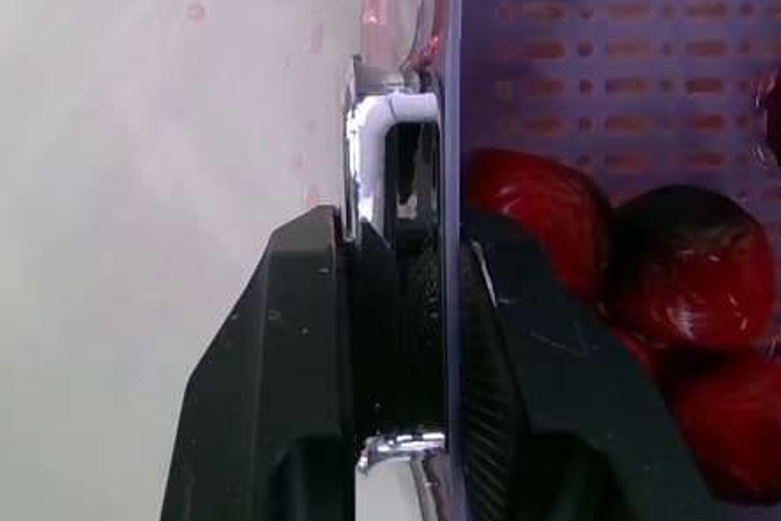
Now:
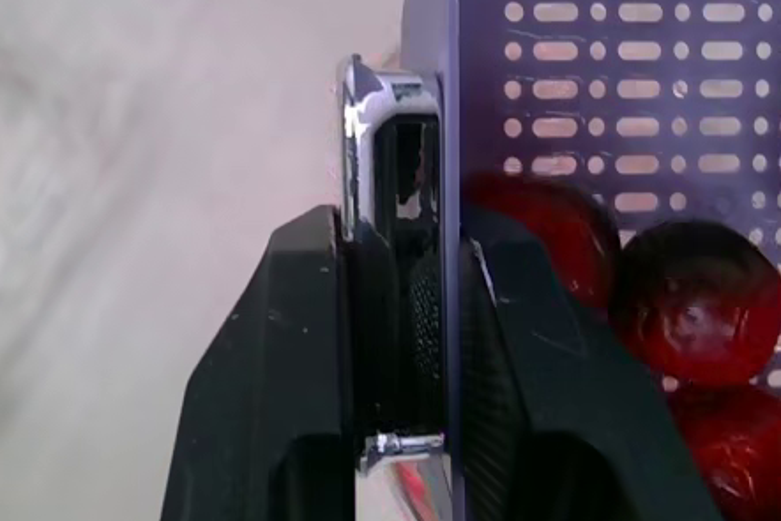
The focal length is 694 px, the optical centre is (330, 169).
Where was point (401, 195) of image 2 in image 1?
moved
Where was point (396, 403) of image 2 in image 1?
on the gripper
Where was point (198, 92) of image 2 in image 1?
out of view
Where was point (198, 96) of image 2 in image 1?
out of view
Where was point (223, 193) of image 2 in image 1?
out of view
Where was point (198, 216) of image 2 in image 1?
out of view
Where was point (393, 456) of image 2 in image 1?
on the gripper
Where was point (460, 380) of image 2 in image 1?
on the gripper
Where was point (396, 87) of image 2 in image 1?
moved
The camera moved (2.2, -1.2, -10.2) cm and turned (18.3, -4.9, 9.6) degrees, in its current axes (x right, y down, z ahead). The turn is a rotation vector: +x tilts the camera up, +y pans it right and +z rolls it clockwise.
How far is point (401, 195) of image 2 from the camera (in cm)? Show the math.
In image 1: it moved, so can't triangulate
Depth ~ 7.5 cm
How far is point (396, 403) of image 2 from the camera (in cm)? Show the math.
In image 1: it moves with the camera, so can't triangulate
Depth ~ 7.5 cm
